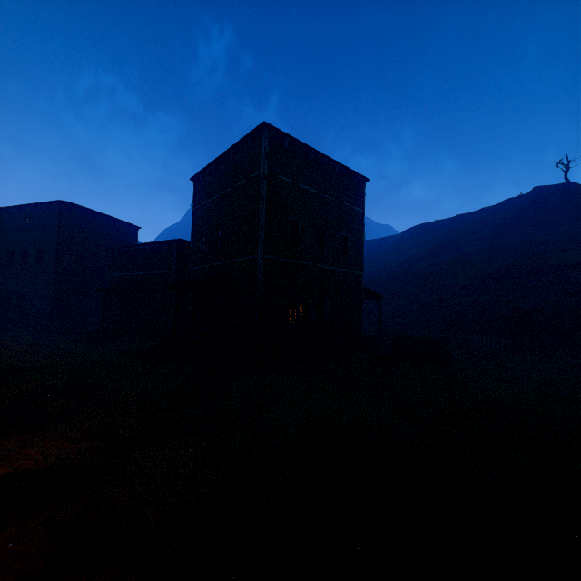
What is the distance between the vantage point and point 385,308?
32.0 m

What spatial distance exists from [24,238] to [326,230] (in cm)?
2721

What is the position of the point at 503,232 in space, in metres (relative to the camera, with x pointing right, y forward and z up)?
(29.15, 39.78, 7.89)

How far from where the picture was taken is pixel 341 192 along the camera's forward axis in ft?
56.6

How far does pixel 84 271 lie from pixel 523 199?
5759cm

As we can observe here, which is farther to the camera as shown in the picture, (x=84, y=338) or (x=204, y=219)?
(x=84, y=338)

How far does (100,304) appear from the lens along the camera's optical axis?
2622cm

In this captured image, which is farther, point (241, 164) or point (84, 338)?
point (84, 338)

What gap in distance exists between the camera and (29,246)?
25.4 m

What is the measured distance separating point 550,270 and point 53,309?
1594 inches

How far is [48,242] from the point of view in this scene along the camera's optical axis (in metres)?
24.6

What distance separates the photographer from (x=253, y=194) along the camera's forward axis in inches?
551

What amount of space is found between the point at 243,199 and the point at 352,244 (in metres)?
7.19

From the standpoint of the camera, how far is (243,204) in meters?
14.6

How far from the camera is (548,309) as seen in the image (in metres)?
19.7

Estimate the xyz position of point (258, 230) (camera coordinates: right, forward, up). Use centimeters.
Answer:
(-150, 1351, 281)

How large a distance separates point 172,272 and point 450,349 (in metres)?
19.7

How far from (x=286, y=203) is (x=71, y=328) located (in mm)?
21233

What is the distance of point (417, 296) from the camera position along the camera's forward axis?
34125 millimetres

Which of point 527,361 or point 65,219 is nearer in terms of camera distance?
point 527,361

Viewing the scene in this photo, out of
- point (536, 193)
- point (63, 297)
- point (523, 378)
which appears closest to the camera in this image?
point (523, 378)

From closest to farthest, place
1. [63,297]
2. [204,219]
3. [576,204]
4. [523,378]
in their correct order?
[523,378] < [204,219] < [63,297] < [576,204]

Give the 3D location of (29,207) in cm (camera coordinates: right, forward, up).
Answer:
(-2315, 2577, 737)
